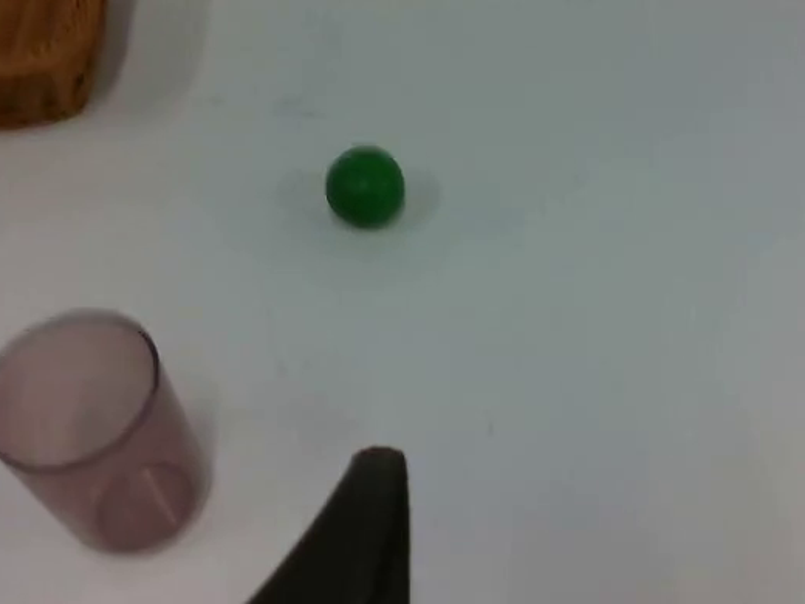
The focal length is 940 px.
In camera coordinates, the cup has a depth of 16.6 inches.
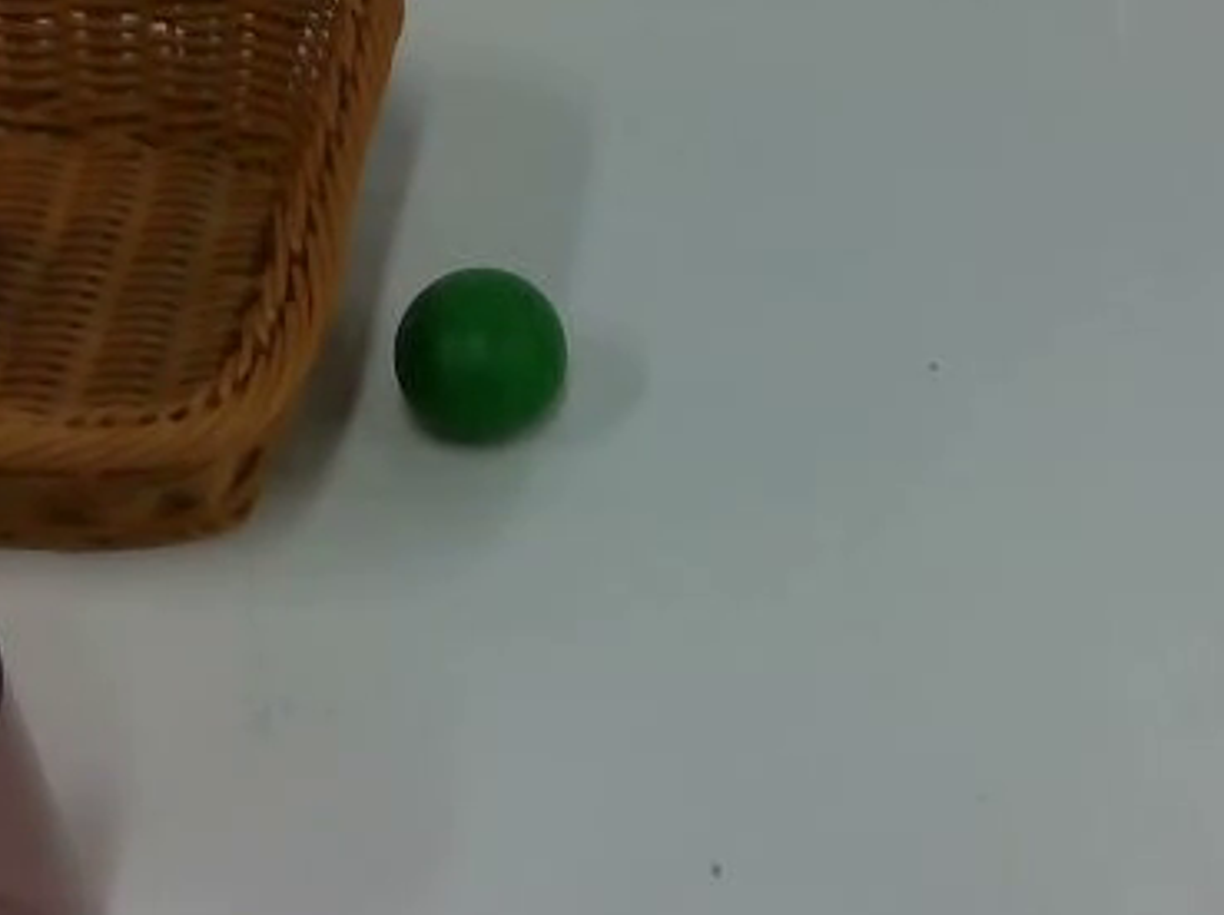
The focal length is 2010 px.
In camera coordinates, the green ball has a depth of 20.0 inches.
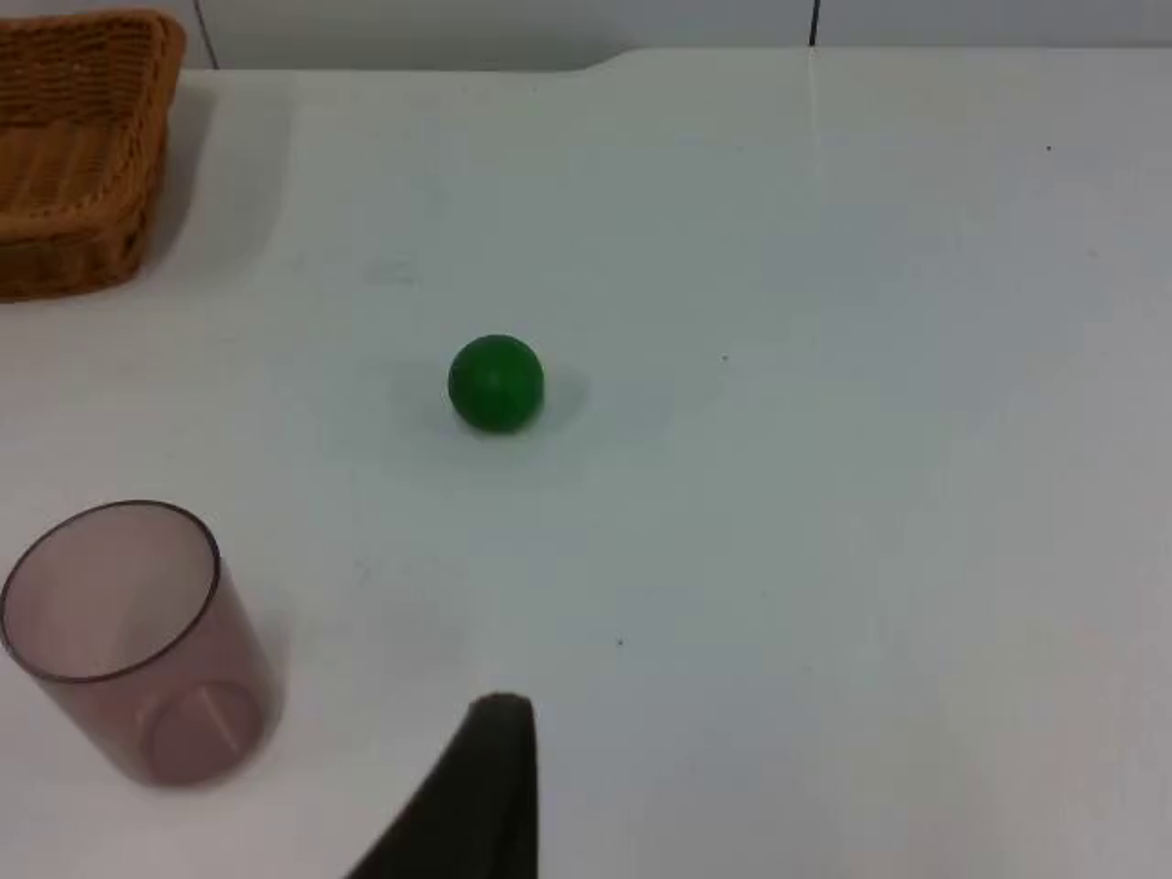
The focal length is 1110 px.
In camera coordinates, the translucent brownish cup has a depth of 16.3 inches.
